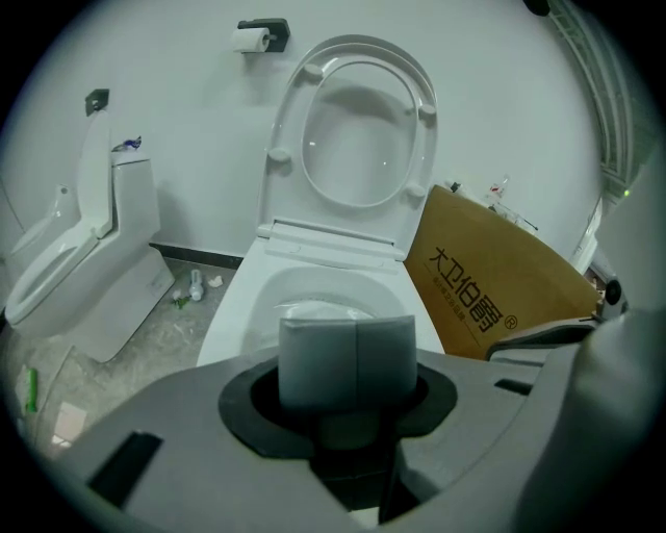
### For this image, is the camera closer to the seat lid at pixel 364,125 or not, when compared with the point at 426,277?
yes

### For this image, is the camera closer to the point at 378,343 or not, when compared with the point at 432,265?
yes

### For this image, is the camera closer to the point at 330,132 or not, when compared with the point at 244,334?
no

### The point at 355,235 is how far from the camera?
37.3 cm

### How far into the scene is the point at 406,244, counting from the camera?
38.5 cm

